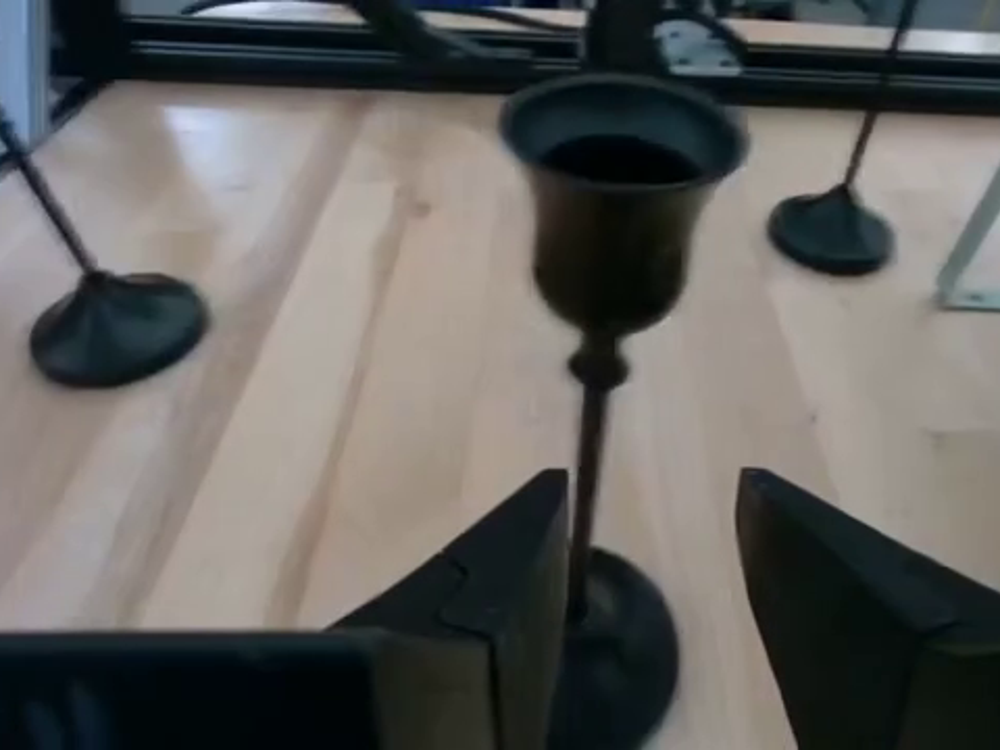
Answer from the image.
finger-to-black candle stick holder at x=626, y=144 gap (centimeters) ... 5.4
